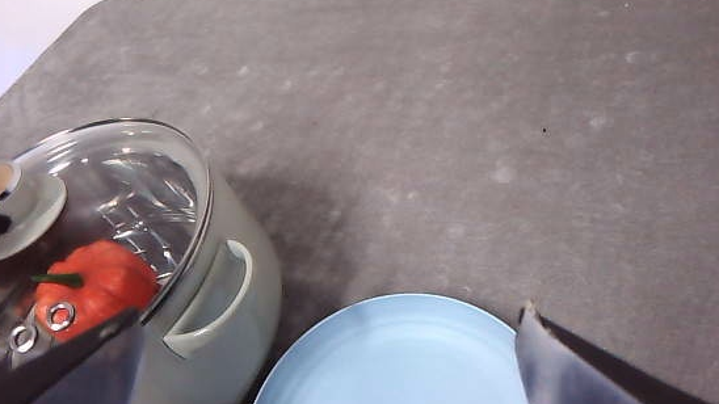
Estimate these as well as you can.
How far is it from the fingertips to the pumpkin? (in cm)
30.9 cm.
